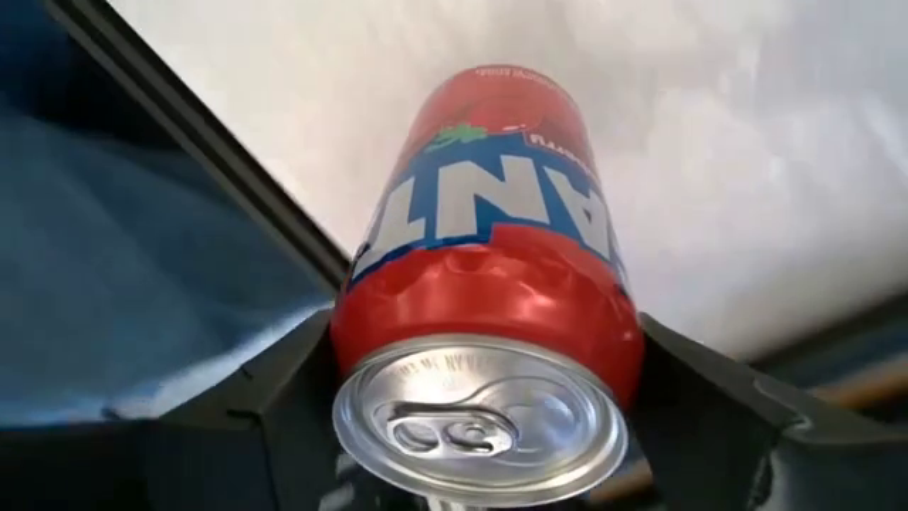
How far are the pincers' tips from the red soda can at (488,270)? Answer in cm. The red soda can at (488,270) is 3.5 centimetres away.
